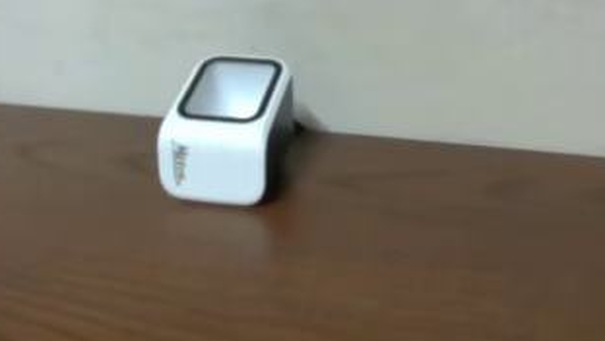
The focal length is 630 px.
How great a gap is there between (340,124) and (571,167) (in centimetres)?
22.4

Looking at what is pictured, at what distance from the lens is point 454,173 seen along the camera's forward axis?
55.2cm

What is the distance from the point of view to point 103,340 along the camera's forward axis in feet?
1.218

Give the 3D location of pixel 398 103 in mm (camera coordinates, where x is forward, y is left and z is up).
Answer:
(604, -93, 64)

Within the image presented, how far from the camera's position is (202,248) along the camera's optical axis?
45.7 centimetres

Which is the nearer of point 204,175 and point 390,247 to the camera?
point 390,247

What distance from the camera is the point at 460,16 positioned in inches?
21.78

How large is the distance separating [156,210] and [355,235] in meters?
0.161

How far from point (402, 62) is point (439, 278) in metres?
0.242

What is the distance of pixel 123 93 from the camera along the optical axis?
0.683 meters

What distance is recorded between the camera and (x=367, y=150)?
0.606 meters

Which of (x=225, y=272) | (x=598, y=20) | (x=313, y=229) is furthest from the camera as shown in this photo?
(x=598, y=20)

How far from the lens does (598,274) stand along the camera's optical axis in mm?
408

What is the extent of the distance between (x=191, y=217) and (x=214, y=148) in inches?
2.30

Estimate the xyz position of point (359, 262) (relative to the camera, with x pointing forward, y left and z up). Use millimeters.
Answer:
(434, -41, -64)

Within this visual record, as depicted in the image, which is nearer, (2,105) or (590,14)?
(590,14)

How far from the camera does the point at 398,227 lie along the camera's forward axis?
0.473 m

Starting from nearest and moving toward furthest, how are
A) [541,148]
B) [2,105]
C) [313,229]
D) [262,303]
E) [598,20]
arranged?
[262,303] < [313,229] < [598,20] < [541,148] < [2,105]

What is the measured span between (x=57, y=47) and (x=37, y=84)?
0.054m

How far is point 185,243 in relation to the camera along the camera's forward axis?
463 millimetres

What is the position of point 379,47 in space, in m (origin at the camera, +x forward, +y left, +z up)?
(0.584, -0.072, 0.112)

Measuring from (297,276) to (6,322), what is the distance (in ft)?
0.582

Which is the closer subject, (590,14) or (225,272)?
(225,272)
